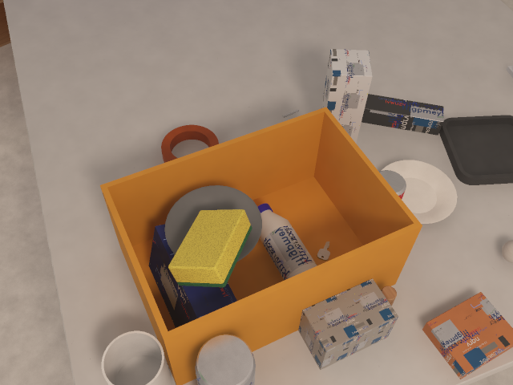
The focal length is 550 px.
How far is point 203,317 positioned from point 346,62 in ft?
1.665

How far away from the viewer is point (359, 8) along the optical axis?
136.2 centimetres

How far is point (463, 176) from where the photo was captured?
40.14 inches

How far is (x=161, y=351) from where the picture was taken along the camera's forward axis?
2.406ft

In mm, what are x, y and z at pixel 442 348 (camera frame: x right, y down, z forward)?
(276, 231, 816)

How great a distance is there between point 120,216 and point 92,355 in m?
0.211

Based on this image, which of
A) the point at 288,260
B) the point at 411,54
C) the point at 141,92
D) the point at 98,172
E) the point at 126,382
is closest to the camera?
the point at 126,382

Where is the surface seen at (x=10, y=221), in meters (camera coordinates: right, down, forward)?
(-0.807, 0.096, 1.809)

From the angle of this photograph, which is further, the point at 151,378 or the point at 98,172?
the point at 98,172

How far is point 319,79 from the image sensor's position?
1.200 metres

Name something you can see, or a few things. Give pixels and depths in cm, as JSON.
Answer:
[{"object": "plate", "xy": [426, 190], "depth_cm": 101.3}, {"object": "box", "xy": [470, 334], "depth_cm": 81.8}]

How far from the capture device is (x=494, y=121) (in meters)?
1.116

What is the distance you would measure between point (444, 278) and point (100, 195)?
613 mm

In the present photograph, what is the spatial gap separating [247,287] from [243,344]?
0.644 feet

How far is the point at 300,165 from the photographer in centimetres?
98.2

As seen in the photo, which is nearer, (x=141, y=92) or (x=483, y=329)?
(x=483, y=329)

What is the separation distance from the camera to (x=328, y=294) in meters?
0.793

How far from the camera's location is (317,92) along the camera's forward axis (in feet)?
3.849
